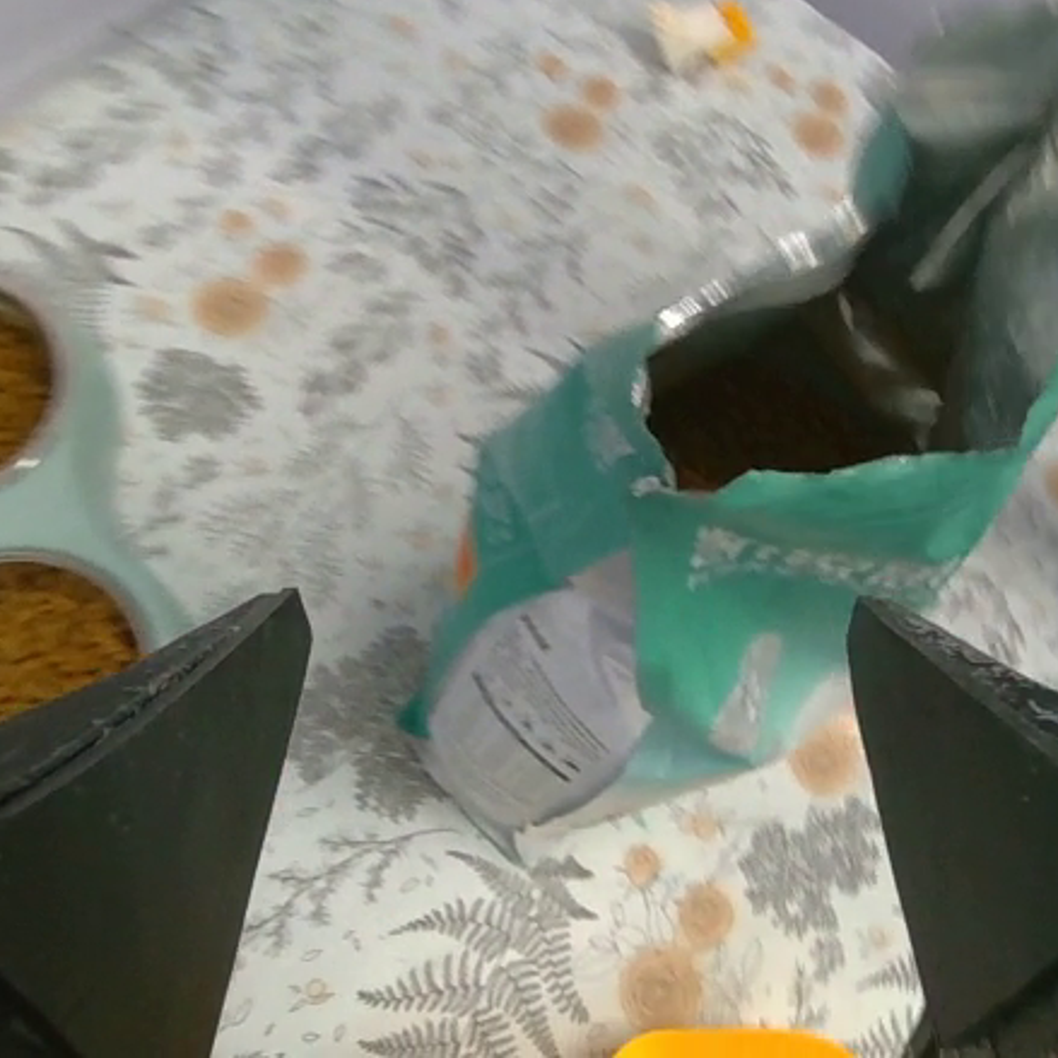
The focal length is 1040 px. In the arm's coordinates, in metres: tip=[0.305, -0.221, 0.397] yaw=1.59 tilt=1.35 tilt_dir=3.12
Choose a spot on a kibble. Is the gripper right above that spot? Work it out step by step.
Kibble: pixel (10, 635)
Spot straight below the gripper: (412, 895)
Error right in the image ≈ -0.188 m
Error up in the image ≈ 0.099 m
Image right, in the arm's axes = (cos(yaw), sin(yaw)) = (cos(1.59), sin(1.59)) = (-0.019, 1.000)
Image up, in the arm's axes = (-sin(yaw), cos(yaw)) = (-1.000, -0.019)
Move = error right × image right + error up × image up = -0.188 × (-0.019, 1.000) + 0.099 × (-1.000, -0.019) = (-0.095, -0.190) m
Goal = tip + move = (0.305, -0.221) + (-0.095, -0.190) = (0.210, -0.411) m
Distance to move = √((-0.095)² + (-0.190)²) = 0.212 m
Lined up (within 0.02 m)? 0.212 ≥ 0.02, so no
